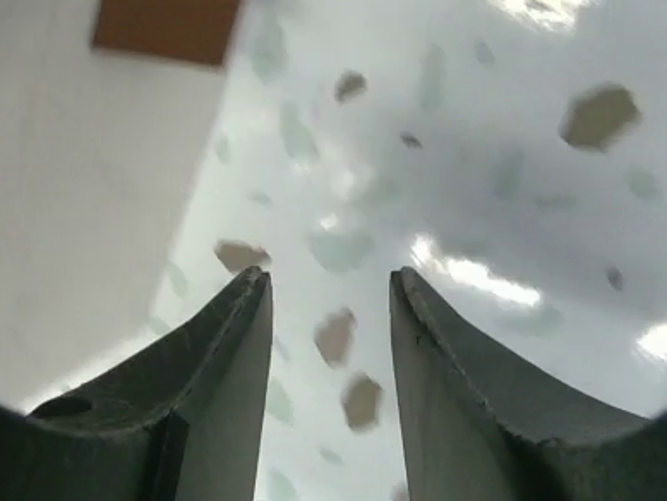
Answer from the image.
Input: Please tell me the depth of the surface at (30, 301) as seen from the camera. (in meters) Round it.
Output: It's roughly 0.18 meters from the lens.
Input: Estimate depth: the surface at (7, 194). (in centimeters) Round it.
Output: Depth: 15 centimeters.
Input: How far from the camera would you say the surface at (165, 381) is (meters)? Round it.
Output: That's 0.09 meters.
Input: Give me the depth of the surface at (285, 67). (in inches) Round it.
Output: Estimated at 8 inches.
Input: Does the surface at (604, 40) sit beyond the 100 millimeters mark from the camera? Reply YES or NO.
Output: YES.
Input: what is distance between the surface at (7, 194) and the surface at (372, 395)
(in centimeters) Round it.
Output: That's roughly 12 centimeters.
